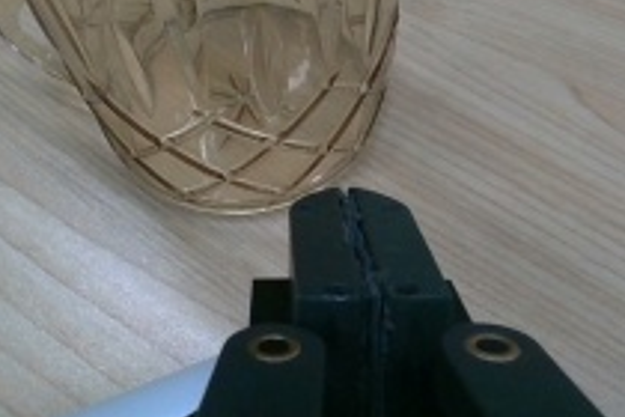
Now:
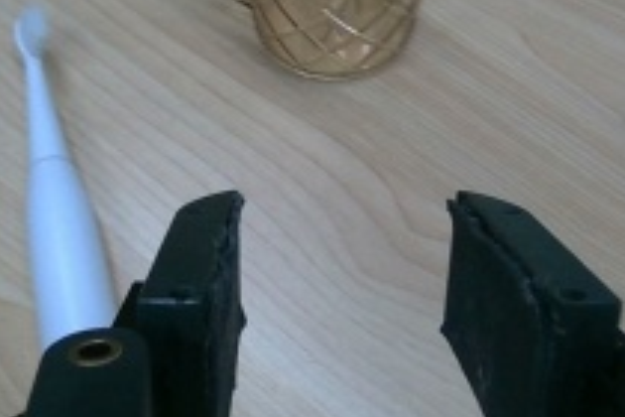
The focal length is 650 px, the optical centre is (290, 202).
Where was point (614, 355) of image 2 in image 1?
on the gripper
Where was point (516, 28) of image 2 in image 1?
[557, 75]
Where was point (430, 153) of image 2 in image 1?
hidden
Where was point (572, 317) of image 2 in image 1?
on the gripper
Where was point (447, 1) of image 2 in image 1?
[435, 39]
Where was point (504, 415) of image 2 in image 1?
on the gripper
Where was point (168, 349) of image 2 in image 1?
on the gripper
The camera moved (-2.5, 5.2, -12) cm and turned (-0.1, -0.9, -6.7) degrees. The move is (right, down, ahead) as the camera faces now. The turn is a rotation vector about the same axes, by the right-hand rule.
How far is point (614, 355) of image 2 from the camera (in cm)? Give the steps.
Same point in image 1: it moves with the camera, so can't triangulate
Depth ≈ 7.1 cm
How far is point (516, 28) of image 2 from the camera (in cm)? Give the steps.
Same point in image 1: (557, 75)
Lens distortion: small
Corrected for the turn = (557, 75) rotated by (0.1, 0.9, 6.7) degrees = (582, 106)
Disparity in y = 106 - 28 = 78 px
Pixels from centre = 106 - 202 = -96 px
Depth = (focal length · move down - pixels from centre · move ahead) / disparity = (650 · 5.2 - (-96) · (-12)) / 78 = (3380 - 1152) / 78 = 2228 / 78 = 28.6 cm
